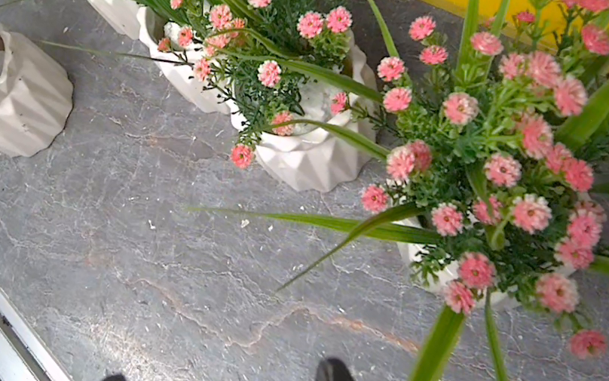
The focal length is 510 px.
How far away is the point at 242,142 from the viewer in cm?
29.2

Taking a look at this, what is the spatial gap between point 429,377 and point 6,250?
1.176 ft

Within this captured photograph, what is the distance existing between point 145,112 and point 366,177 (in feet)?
0.62

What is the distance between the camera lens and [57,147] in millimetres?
417

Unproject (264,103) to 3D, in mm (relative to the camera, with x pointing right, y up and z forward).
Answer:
(-22, 43, 258)

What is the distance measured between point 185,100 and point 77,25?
152 mm

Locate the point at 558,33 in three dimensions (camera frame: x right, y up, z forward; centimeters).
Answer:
(9.1, 5.5, 20.2)

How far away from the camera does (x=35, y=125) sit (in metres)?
0.39

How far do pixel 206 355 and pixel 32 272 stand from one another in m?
0.17

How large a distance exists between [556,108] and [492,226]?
0.151ft

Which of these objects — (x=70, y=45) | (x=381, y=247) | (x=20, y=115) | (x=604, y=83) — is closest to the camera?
(x=604, y=83)

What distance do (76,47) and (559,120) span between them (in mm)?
405

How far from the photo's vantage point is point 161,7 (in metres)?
0.28

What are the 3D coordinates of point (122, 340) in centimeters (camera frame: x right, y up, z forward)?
(-13.4, -10.0, 36.4)

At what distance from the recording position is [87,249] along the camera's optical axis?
386 mm

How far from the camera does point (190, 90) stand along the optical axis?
1.180ft

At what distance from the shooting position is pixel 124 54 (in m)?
0.43

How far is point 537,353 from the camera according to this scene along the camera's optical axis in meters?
0.32

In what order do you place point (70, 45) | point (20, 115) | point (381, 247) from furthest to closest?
point (70, 45) > point (20, 115) > point (381, 247)

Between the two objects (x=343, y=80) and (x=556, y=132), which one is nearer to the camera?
(x=556, y=132)

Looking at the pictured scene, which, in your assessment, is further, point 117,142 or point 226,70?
point 117,142

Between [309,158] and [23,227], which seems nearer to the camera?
[309,158]

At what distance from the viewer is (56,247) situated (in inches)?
15.47
